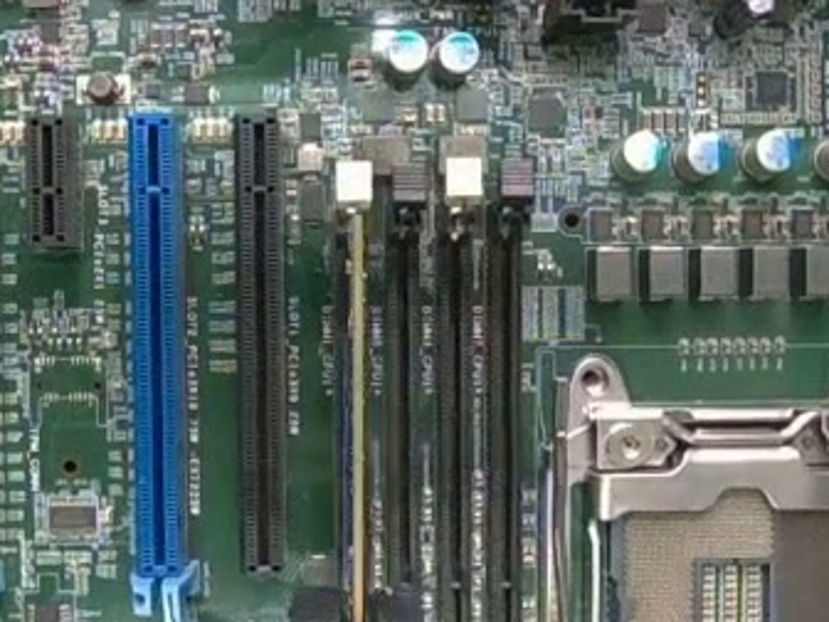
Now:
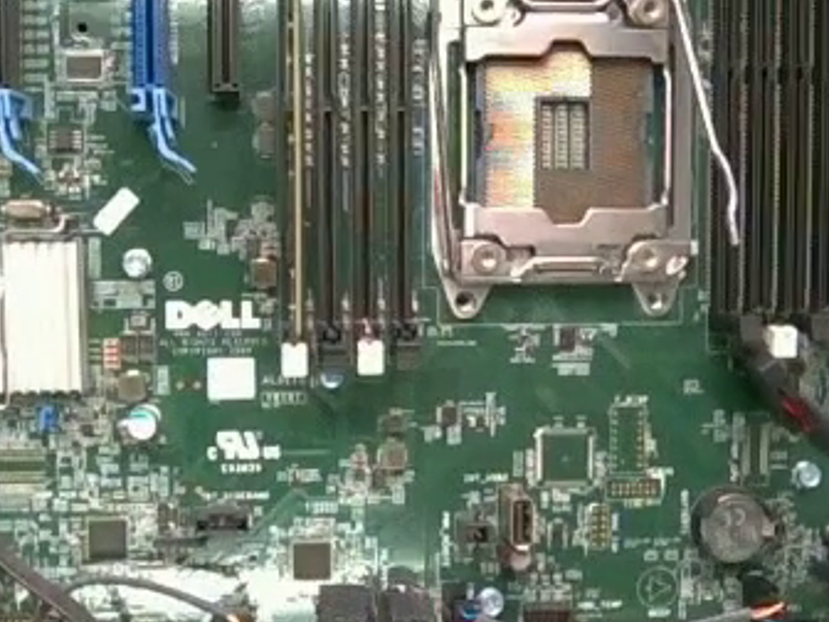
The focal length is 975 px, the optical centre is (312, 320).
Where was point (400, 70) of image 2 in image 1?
[506, 526]
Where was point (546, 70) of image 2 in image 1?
[710, 523]
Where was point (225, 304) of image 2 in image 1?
out of view
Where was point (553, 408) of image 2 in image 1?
out of view
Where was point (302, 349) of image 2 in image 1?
out of view
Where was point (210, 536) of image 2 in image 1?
out of view
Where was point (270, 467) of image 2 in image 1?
out of view
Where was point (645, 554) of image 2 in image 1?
out of view
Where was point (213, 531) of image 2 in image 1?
out of view
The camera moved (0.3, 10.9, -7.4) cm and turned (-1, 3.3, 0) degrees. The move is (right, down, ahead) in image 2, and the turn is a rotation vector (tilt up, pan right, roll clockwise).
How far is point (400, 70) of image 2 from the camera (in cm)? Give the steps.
In image 1: (506, 526)
Lens distortion: small
Without the rotation = (506, 526) rotated by (1, -3.3, 0) degrees = (448, 506)
Disparity in y = 506 - 70 = 436 px
Pixels from centre = 506 - 320 = 186 px
Depth = (focal length · move down - pixels from centre · move ahead) / disparity = (975 · 10.9 - 186 · (-7.4)) / 436 = (10627.5 - (-1376.4)) / 436 = 12003.9 / 436 = 27.5 cm
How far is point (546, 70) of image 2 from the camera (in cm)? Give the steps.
In image 1: (710, 523)
Lens distortion: small
Without the rotation = (710, 523) rotated by (1, -3.3, 0) degrees = (645, 501)
Disparity in y = 501 - 70 = 431 px
Pixels from centre = 501 - 320 = 181 px
Depth = (focal length · move down - pixels from centre · move ahead) / disparity = (975 · 10.9 - 181 · (-7.4)) / 431 = (10627.5 - (-1339.4)) / 431 = 11966.9 / 431 = 27.8 cm
